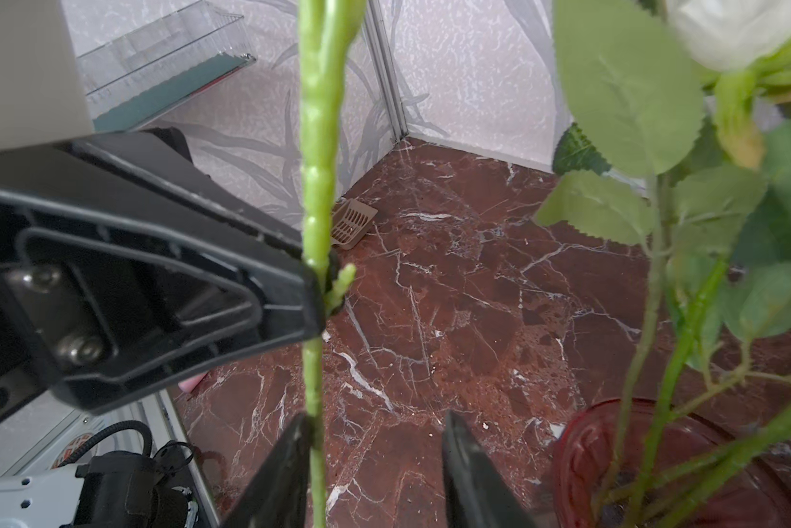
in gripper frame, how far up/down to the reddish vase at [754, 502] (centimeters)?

8.2 centimeters down.

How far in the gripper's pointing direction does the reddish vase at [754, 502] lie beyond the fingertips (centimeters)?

2.1 centimeters.

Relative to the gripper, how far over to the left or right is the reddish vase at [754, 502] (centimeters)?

18.0 centimeters right.

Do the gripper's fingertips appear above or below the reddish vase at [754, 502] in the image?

Above.

